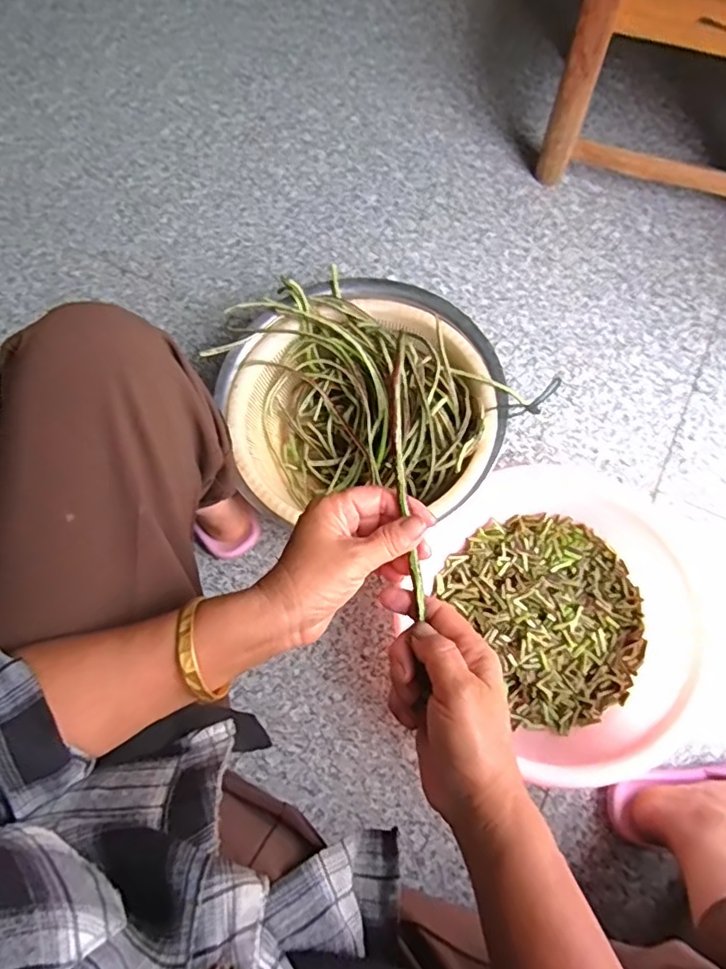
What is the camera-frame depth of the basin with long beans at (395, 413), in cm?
72.8
